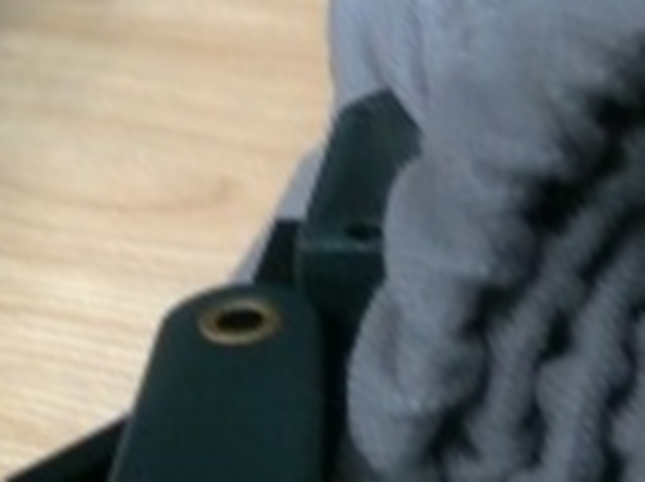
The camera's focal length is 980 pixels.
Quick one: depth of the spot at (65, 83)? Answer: 275 mm
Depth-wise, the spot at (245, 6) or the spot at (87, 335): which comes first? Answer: the spot at (87, 335)
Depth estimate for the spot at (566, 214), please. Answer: 60 mm
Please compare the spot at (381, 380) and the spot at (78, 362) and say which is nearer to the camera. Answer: the spot at (381, 380)
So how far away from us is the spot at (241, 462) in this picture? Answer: 64 mm
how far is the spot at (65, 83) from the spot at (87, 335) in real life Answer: 86 mm
